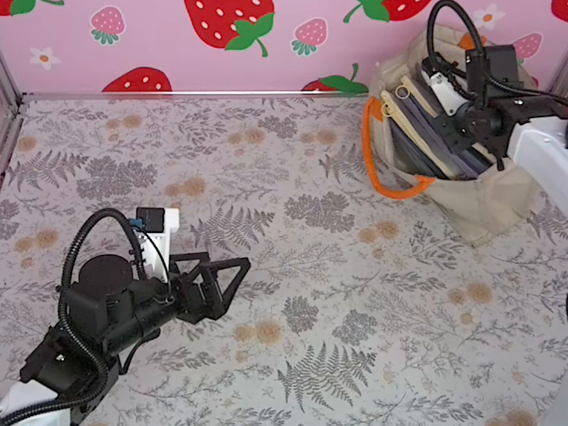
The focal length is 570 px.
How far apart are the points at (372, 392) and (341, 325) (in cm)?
11.0
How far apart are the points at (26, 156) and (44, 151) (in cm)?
3.4
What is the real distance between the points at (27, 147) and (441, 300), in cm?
83.8
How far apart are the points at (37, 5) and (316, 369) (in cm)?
83.4
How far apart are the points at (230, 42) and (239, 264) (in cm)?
57.7
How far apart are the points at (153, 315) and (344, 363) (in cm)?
35.3
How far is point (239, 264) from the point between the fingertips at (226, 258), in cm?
5.4
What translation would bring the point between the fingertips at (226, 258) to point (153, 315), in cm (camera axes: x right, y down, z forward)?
-8.2, 4.9, -9.8
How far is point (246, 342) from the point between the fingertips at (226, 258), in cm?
20.3
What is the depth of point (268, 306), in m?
0.937
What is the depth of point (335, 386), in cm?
85.8
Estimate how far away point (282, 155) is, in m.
1.142
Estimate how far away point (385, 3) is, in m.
1.100
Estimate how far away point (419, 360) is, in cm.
88.0
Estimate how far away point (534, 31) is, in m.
1.158
